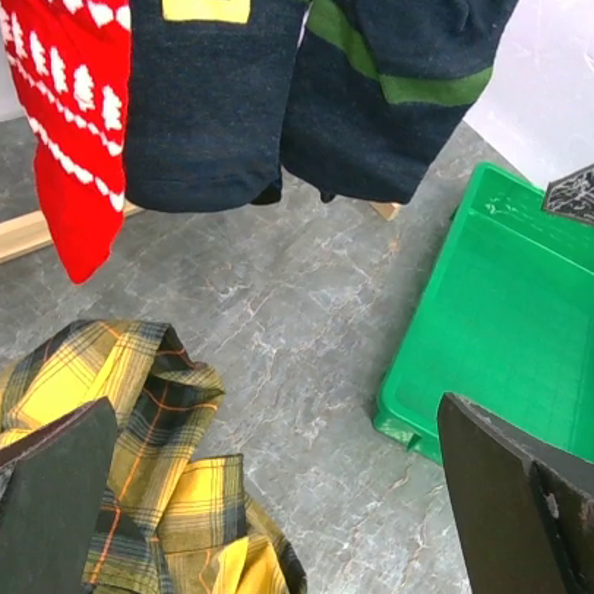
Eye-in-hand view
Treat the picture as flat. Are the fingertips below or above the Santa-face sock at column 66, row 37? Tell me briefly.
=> In the picture, the fingertips are below the Santa-face sock at column 66, row 37.
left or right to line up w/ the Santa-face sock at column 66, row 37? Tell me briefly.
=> Looks like left.
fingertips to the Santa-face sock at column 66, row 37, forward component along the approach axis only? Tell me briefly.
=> The Santa-face sock at column 66, row 37: 12.3 centimeters.
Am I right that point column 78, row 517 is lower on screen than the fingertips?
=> Yes.
